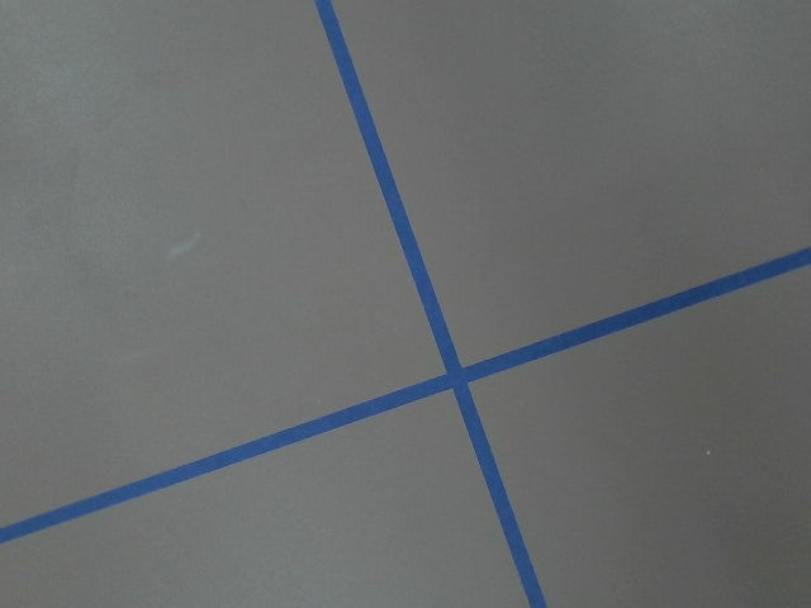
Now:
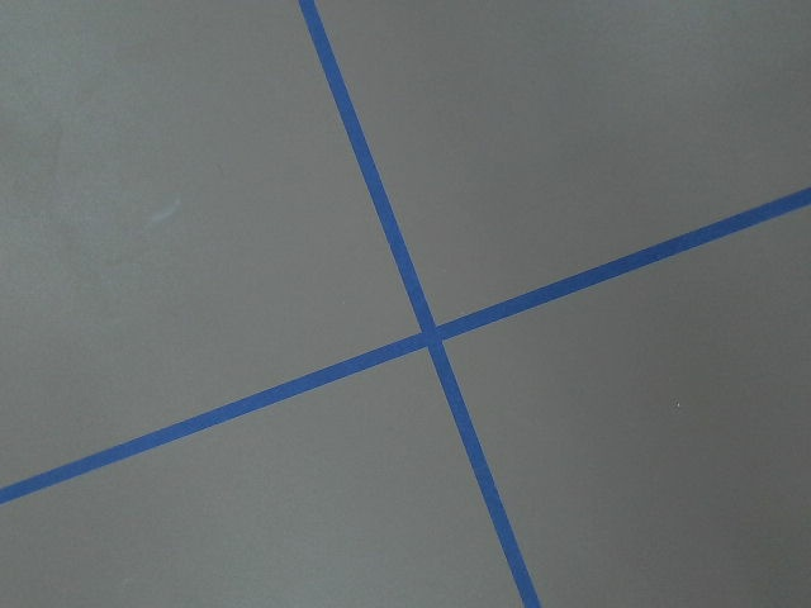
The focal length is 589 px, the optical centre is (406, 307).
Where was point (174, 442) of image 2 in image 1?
[190, 481]
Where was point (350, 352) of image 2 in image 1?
[373, 392]
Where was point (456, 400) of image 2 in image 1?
[482, 443]
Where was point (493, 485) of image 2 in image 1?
[518, 531]
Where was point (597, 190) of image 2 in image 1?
[629, 231]
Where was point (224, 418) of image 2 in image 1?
[243, 457]
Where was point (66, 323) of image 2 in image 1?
[80, 357]
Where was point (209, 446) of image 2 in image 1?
[227, 486]
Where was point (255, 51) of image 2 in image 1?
[279, 81]
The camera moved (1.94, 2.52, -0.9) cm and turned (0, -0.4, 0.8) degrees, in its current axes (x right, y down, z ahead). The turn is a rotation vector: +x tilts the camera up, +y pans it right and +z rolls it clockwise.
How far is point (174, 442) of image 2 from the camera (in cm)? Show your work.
Match in image 1: (190, 481)
Lens distortion: small
Without the rotation = (190, 481) rotated by (0, 0.4, -0.8) degrees = (197, 484)
Disparity in y = 484 − 442 = 42 px
Pixels from centre = 484 − 307 = 177 px
Depth = (focal length × move down − pixels from centre × move ahead) / disparity = (589 × 2.52 − 177 × (-0.9)) / 42 = (1484.28 − (-159.3)) / 42 = 1643.58 / 42 = 39.1 cm
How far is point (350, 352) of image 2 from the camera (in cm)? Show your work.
Match in image 1: (373, 392)
Lens distortion: small
Without the rotation = (373, 392) rotated by (0, 0.4, -0.8) degrees = (378, 392)
Disparity in y = 392 − 352 = 40 px
Pixels from centre = 392 − 307 = 85 px
Depth = (focal length × move down − pixels from centre × move ahead) / disparity = (589 × 2.52 − 85 × (-0.9)) / 40 = (1484.28 − (-76.5)) / 40 = 1560.78 / 40 = 39.0 cm
